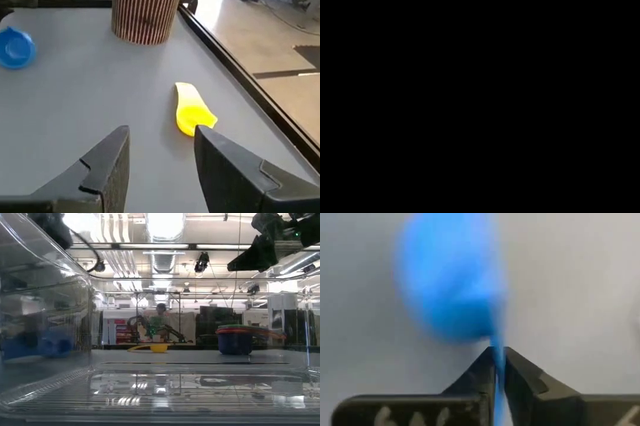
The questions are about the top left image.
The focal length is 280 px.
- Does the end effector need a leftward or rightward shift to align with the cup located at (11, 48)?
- left
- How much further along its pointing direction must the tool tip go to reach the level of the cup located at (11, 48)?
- approximately 33.6 cm
